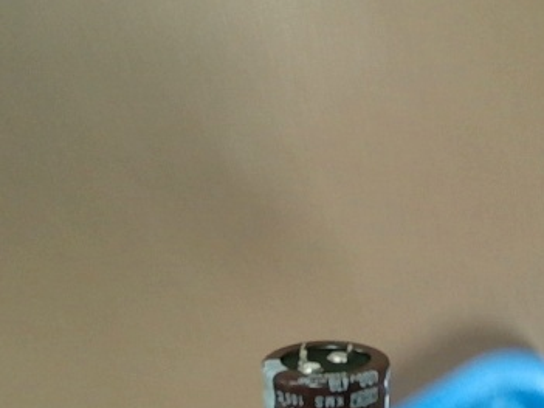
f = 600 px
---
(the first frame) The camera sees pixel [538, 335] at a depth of 28.3 cm.
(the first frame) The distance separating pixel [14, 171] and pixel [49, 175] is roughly 2.0 cm.
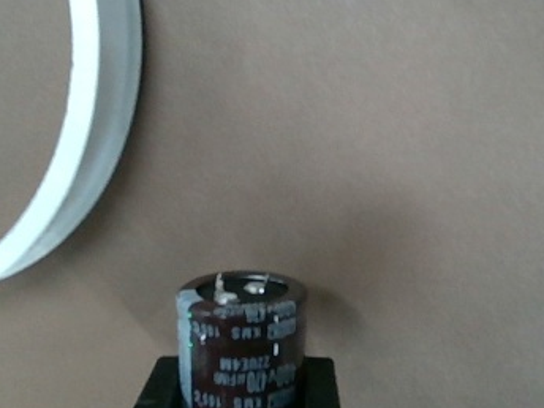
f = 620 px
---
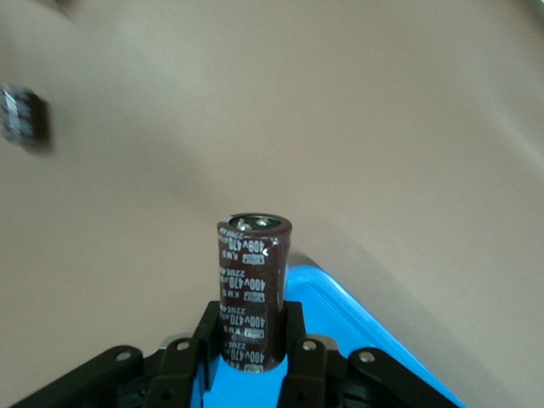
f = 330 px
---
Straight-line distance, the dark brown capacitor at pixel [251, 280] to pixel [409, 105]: 28.0 cm.
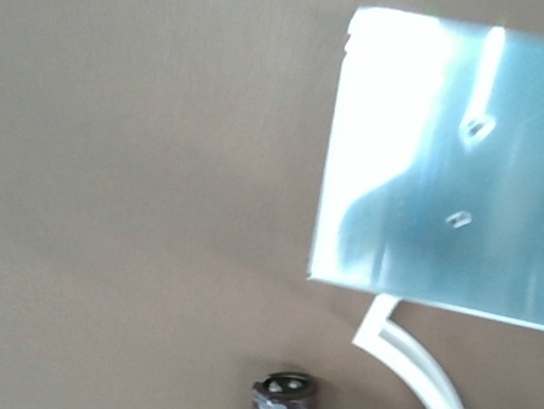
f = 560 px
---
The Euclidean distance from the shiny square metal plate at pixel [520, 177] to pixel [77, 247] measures 21.1 cm.
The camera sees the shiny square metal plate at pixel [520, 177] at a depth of 19.2 cm.
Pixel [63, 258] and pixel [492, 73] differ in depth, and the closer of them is pixel [492, 73].
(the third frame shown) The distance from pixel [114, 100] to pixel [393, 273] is 33.1 cm.
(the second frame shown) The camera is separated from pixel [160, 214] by 18.0 cm.
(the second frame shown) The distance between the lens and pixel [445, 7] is 15.1 cm.
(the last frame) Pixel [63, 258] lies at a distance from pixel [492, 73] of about 22.0 cm.
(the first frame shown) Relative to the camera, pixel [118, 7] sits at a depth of 34.1 cm.
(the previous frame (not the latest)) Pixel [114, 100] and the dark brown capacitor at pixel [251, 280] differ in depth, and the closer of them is the dark brown capacitor at pixel [251, 280].
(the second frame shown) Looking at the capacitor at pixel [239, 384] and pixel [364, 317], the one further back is pixel [364, 317].
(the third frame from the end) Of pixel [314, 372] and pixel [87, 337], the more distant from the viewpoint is pixel [87, 337].
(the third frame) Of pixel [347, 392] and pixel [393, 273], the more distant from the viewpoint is pixel [393, 273].
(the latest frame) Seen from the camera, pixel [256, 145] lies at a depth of 25.9 cm.
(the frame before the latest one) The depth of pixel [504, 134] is 33.1 cm.
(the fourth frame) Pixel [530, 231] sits 19.2 cm from the camera.
